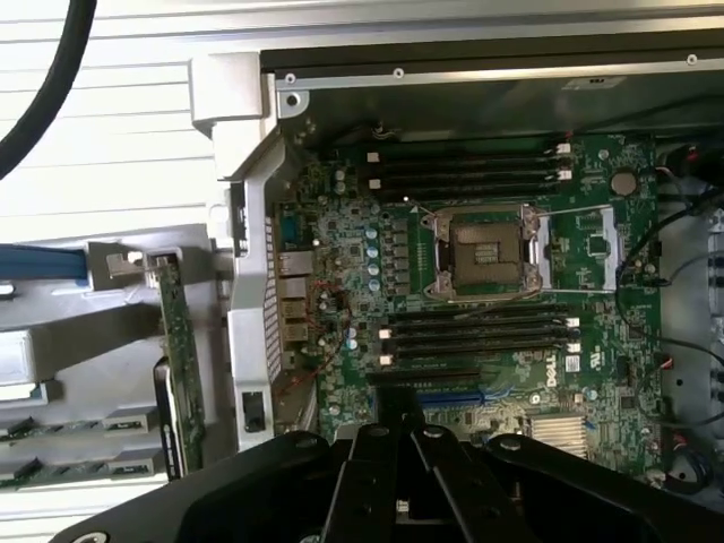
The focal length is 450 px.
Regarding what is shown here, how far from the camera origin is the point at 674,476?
0.37m

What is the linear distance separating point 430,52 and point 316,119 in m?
0.09

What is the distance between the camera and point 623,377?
1.204 ft

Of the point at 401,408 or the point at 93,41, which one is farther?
the point at 93,41

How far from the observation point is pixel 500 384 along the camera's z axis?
1.202ft

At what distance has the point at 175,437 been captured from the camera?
0.31 metres

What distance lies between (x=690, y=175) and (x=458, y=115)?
20.4cm

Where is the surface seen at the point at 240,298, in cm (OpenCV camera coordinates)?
(-5.8, 1.0, 21.3)

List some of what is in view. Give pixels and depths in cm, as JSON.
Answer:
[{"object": "green motherboard", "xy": [475, 259], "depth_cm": 36.0}]

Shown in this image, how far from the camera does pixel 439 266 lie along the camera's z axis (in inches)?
14.11

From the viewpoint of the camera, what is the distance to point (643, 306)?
1.198ft

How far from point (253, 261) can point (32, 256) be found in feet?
0.55

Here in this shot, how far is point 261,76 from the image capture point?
0.21m

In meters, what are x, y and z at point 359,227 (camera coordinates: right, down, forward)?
(-0.002, -0.039, 0.358)

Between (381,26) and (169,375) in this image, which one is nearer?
(169,375)

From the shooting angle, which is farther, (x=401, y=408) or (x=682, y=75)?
(x=682, y=75)

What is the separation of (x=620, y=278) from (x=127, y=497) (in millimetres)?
457

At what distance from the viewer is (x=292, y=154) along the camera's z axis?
258 mm
